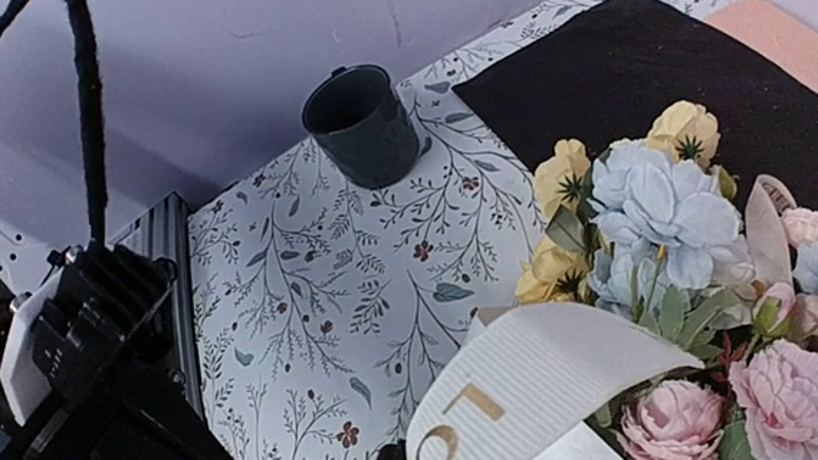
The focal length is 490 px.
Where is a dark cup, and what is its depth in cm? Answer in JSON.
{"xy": [365, 127], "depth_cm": 41.0}
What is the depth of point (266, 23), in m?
0.53
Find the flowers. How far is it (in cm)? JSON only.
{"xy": [663, 230], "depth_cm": 21.6}
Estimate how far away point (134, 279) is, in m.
0.11
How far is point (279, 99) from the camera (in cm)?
60.4
